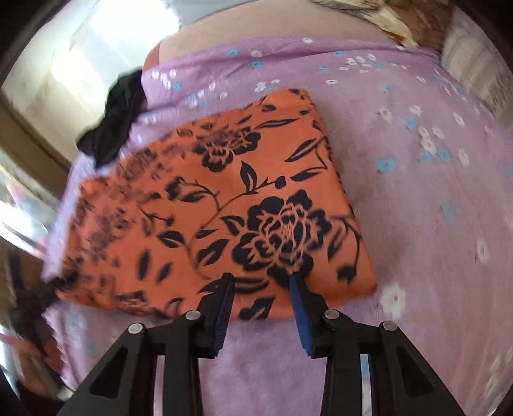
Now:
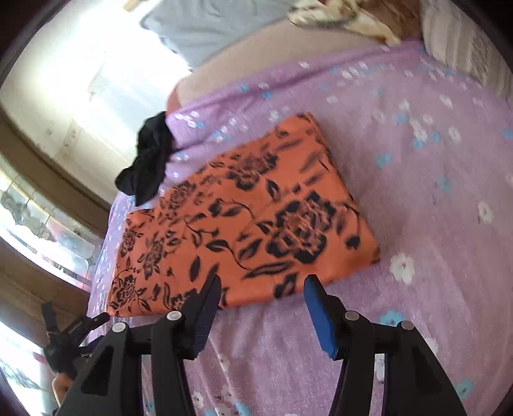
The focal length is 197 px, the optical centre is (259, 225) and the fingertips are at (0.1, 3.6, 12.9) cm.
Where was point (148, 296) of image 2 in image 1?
[94, 286]
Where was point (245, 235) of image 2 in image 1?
[206, 231]
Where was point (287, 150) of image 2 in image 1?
[273, 130]
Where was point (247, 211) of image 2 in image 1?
[212, 199]
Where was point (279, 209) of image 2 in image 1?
[254, 204]
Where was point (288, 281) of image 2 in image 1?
[261, 307]
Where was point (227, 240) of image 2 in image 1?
[183, 234]
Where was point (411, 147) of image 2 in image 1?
[418, 158]
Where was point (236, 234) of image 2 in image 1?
[196, 228]
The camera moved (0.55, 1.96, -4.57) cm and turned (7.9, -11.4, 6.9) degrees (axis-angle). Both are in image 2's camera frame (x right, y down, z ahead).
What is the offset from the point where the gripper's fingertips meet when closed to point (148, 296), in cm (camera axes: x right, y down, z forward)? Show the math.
Same point in image 1: (94, 286)
Lens distortion: too large to triangulate
Estimated depth: about 24.0 cm
Right of the camera: about -16.2 cm
Down from the camera: about 10.3 cm
Offset = (right, down, depth) - fingertips = (-16.2, 10.3, 24.0) - (0.1, 3.6, 12.9) = (-16.3, 6.7, 11.1) cm
If I closed now, would that point be between the fingertips? no
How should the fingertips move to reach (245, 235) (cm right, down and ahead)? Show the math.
Same point in image 1: (206, 231)
Lens distortion: small
With the camera's turn undone = (206, 231) rotated by (-7.9, 11.4, -6.9) degrees = (249, 262)
Disparity in y = 262 - 235 = 27 px
Pixels from centre = 262 - 225 = 37 px
Depth = (focal length * move down - pixels from centre * move ahead) / disparity = (197 * 1.96 - 37 * (-4.57)) / 27 = (386.12 - (-169.09)) / 27 = 555.21 / 27 = 20.6 cm
Right of the camera = (x - centre x) * depth / focal length = (245 - 259) * 20.6 / 197 = -1.5 cm
Down from the camera = (y - centre y) * depth / focal length = (235 - 225) * 20.6 / 197 = 1.0 cm
Offset = (right, down, depth) - fingertips = (-1.5, 1.0, 20.6) - (0.1, 3.6, 12.9) = (-1.6, -2.6, 7.7) cm
If I closed now, would that point be between the fingertips? no
